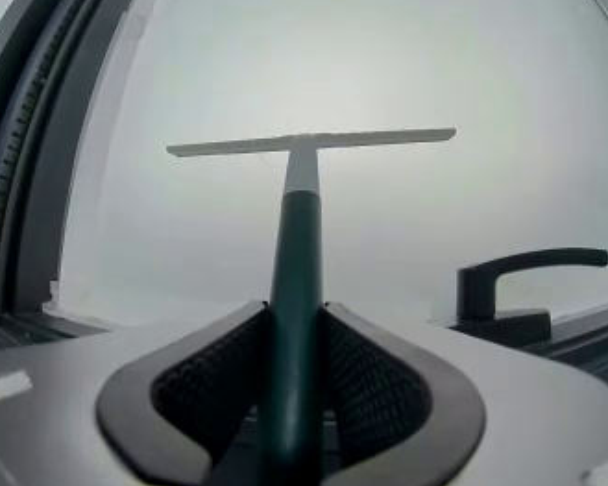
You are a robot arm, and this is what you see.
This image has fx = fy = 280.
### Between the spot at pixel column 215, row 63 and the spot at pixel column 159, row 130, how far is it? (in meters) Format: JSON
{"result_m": 0.093}

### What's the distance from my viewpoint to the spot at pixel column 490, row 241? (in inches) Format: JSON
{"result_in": 8.3}

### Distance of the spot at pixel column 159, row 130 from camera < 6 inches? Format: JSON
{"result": false}

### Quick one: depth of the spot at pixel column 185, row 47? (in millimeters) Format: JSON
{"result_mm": 256}

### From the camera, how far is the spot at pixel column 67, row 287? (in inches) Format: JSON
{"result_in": 9.5}

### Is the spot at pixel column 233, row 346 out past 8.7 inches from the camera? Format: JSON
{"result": false}

